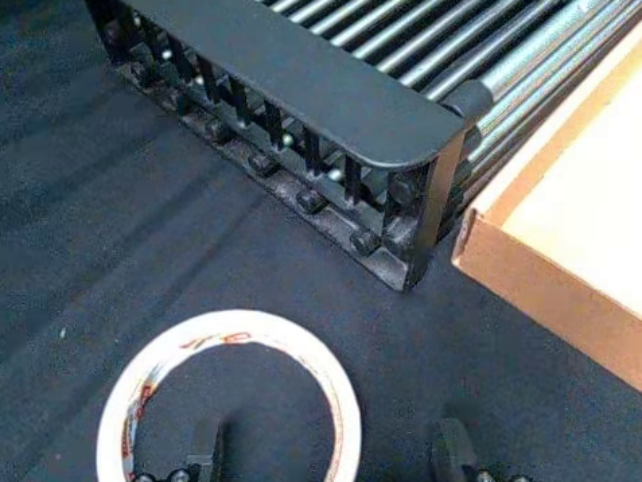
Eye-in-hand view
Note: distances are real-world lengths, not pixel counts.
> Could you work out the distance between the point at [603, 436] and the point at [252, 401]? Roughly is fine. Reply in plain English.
Around 13 centimeters.
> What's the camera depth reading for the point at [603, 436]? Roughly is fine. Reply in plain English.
Its depth is about 18 centimeters.
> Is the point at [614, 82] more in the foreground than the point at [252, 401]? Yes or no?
No.
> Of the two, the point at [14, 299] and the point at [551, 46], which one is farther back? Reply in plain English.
The point at [14, 299] sits farther back.
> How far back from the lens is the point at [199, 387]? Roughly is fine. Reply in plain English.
It's 20 centimeters away.
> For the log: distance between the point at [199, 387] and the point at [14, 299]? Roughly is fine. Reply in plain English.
Around 10 centimeters, point to point.
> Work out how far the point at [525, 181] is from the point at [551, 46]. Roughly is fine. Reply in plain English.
approx 5 centimeters
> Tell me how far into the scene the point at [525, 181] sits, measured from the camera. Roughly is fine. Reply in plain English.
The point at [525, 181] sits about 22 centimeters away.
